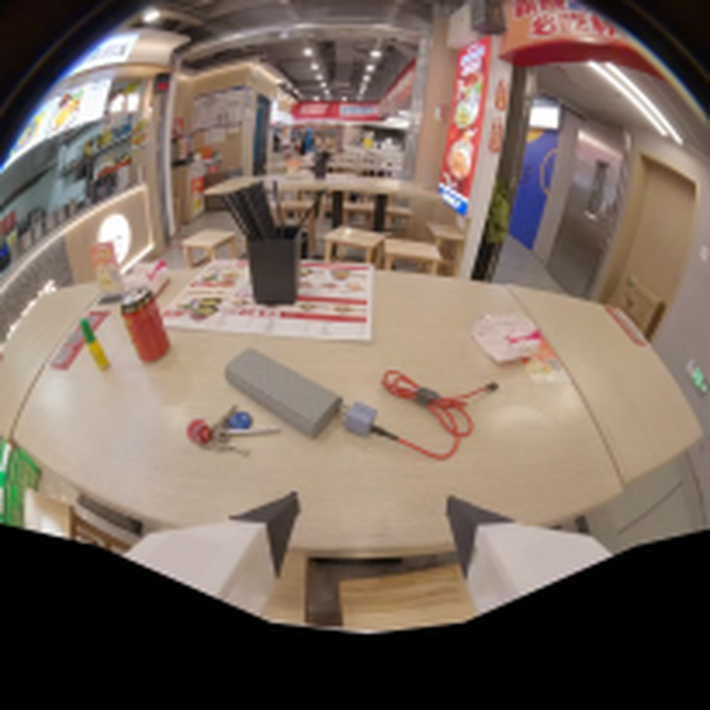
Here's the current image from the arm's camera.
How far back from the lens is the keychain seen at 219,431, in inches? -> Approx. 13.1 in
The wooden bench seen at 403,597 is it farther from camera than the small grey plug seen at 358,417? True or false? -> True
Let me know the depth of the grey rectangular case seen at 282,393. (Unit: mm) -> Approx. 357 mm
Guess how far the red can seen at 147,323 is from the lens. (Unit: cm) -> Approx. 38.1 cm
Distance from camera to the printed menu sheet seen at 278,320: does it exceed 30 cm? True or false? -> True
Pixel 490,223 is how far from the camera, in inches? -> Approx. 82.2 in
